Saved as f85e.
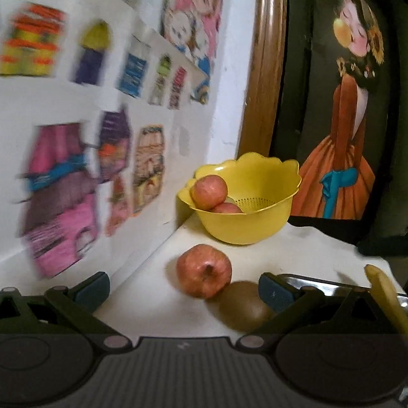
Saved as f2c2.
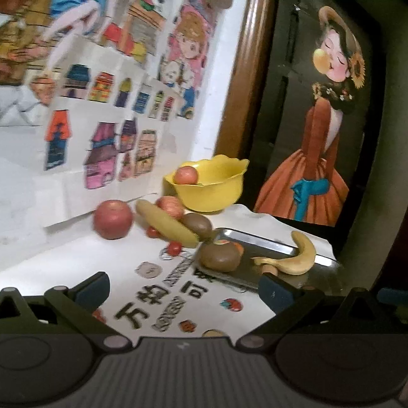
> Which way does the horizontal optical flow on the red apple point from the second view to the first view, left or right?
Right.
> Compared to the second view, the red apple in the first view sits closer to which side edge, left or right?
Right.
